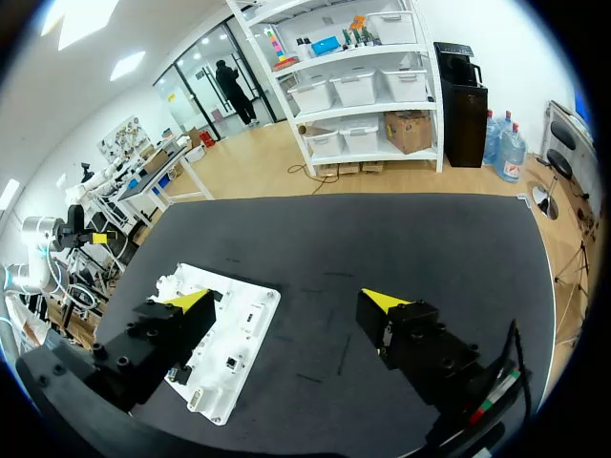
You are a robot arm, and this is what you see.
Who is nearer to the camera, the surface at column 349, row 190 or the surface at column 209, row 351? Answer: The surface at column 209, row 351
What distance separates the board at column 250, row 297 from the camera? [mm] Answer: 315 millimetres
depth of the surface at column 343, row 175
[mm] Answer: 1586 millimetres
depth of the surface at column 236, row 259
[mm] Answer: 394 millimetres
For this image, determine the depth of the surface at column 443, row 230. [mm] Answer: 261 millimetres
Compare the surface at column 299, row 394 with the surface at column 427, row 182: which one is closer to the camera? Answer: The surface at column 299, row 394
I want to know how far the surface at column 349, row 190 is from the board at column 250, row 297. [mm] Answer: 1277 millimetres
